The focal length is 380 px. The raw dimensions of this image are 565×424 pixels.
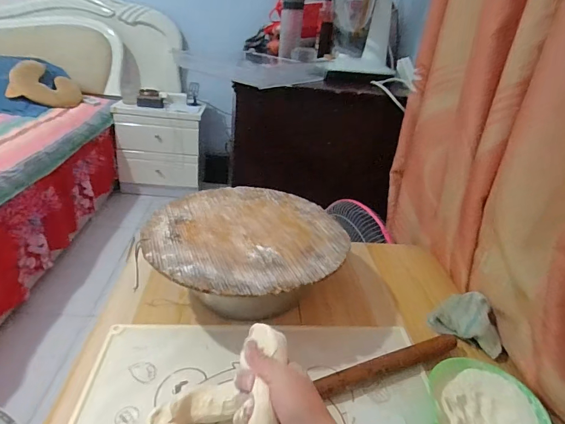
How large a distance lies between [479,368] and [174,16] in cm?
227.3

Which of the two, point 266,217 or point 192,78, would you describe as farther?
point 192,78

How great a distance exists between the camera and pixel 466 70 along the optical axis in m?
0.760

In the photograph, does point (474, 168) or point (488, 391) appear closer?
point (488, 391)

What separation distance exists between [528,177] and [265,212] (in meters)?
0.456

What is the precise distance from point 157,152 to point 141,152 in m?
0.082

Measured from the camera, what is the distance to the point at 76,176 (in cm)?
162.7

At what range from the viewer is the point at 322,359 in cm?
62.0

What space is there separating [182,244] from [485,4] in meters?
0.691

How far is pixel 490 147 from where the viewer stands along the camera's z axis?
67.7 centimetres

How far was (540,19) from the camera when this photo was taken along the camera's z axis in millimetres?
568

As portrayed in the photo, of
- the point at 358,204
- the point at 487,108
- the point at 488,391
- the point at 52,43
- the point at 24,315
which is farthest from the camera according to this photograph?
the point at 52,43

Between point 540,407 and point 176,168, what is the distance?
6.333ft

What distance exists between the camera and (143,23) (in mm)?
2161

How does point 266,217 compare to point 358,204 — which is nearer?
point 266,217

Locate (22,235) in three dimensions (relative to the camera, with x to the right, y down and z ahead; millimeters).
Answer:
(-877, 79, 1292)

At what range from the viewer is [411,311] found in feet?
2.431

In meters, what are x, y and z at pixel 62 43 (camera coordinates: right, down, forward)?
(-1.188, -0.913, 2.068)

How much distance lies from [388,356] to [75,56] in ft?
7.317

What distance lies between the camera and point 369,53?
1.409 m

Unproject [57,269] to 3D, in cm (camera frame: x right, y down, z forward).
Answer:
(-88.9, 22.6, 151.0)

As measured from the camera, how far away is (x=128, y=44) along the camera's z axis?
2186 millimetres

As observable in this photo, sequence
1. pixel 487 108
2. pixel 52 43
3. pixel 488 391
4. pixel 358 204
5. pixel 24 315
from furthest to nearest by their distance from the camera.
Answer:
pixel 52 43 > pixel 24 315 > pixel 358 204 > pixel 487 108 > pixel 488 391
